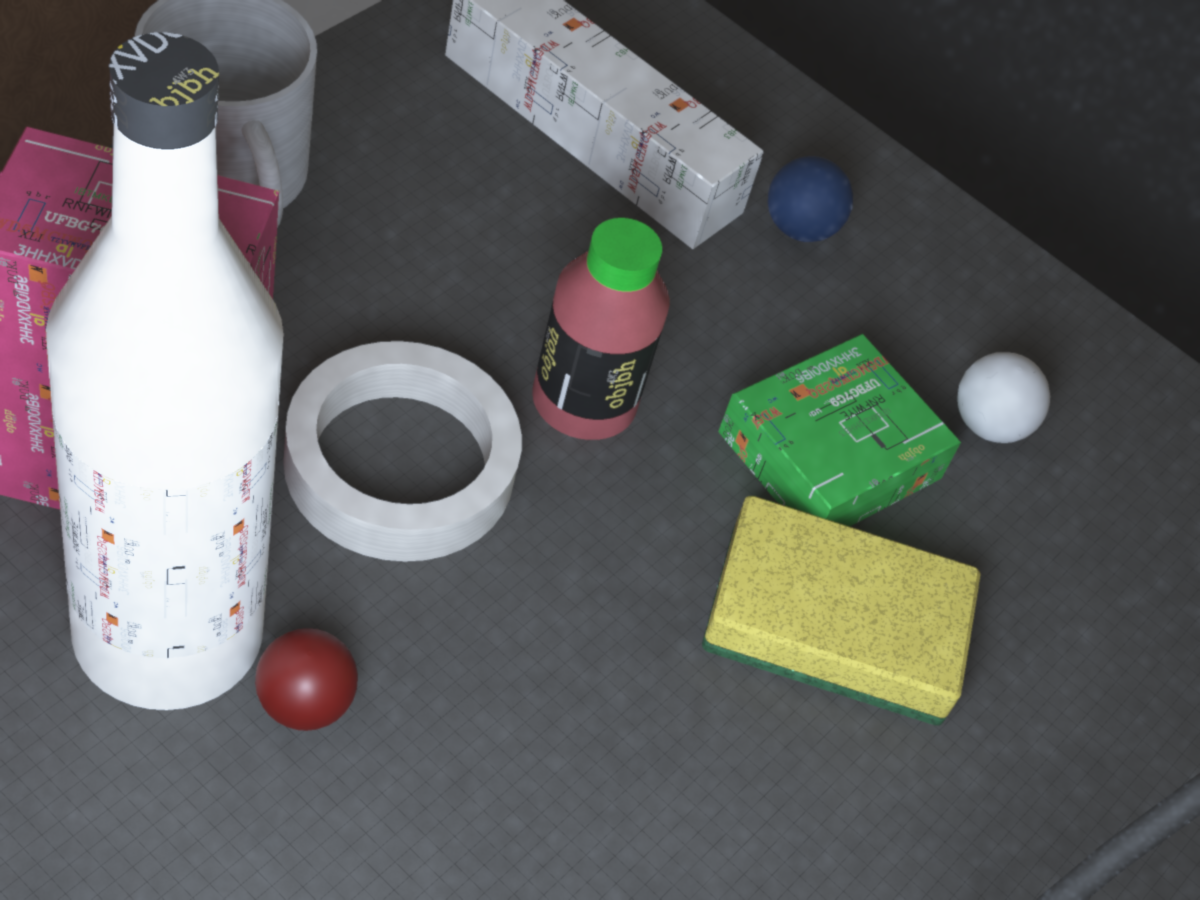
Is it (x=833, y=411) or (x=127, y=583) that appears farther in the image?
(x=833, y=411)

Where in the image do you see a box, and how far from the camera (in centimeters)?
(608, 111), 93.7 centimeters

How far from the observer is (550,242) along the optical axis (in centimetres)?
93.6

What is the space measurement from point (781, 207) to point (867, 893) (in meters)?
0.351

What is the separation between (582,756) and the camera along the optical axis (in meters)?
0.769

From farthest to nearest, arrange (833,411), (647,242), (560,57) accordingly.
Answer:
(560,57) → (833,411) → (647,242)

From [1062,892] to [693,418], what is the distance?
0.355 m

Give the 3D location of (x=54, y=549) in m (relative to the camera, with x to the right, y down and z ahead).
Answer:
(-0.225, 0.041, 0.783)

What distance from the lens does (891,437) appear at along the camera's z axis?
0.860 metres

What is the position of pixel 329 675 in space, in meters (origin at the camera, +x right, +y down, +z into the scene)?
(-0.104, 0.086, 0.729)

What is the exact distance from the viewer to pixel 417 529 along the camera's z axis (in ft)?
2.599

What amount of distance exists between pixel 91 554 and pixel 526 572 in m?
0.207

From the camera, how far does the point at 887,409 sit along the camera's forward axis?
34.24 inches

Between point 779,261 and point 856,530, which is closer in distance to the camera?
point 856,530

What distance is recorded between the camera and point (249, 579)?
0.708 meters

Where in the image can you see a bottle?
[602,333]

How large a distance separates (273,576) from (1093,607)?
36.6cm

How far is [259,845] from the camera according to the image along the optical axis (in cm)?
72.2

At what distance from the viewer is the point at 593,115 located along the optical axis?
0.947m
